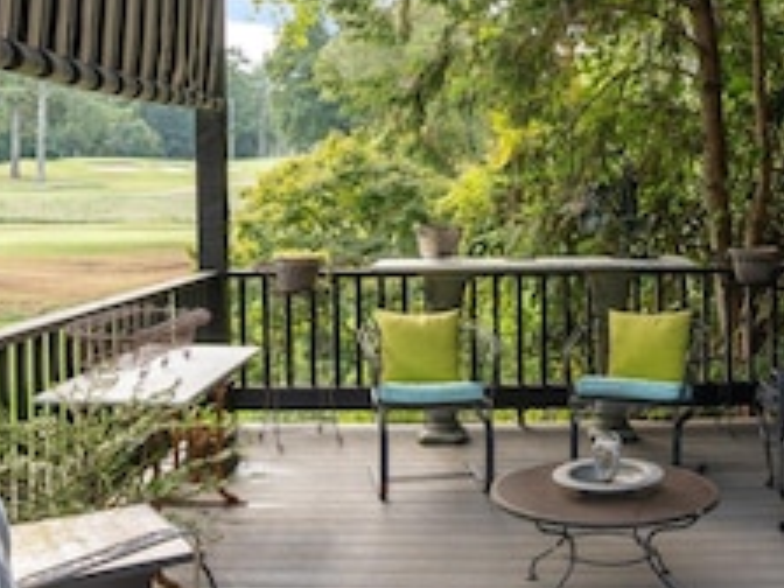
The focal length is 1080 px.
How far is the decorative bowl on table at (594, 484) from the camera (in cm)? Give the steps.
Edge pixels: (552, 476), (663, 476)
True size ≈ 39.6 cm
Size in pixels = 663 - 552 = 111 px
Distance = focal length · true size / size in pixels = 1080 · 39.6 / 111 = 385.3 cm
